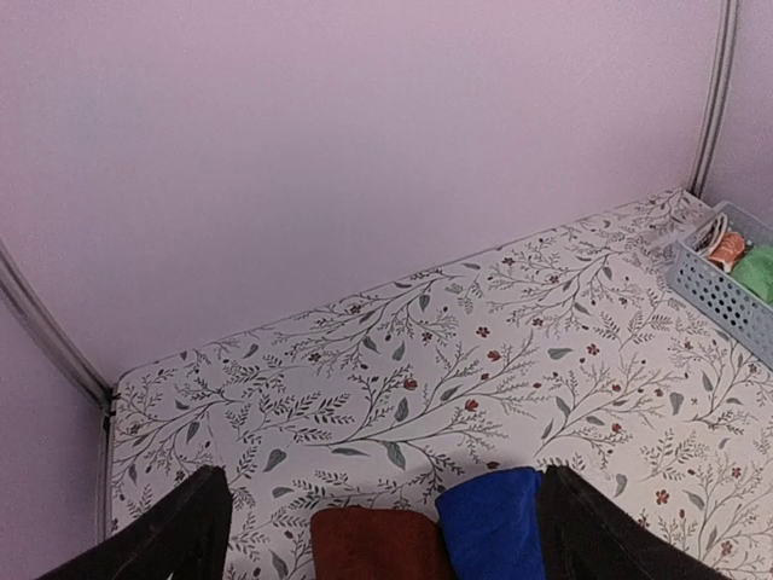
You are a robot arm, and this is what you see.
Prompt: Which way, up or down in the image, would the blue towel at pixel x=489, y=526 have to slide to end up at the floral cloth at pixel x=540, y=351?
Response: up

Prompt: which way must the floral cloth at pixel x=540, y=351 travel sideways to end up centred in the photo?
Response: left

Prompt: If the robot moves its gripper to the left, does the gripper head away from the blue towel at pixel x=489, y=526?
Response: yes

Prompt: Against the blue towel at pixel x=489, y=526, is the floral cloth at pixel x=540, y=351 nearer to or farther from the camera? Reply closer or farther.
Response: farther

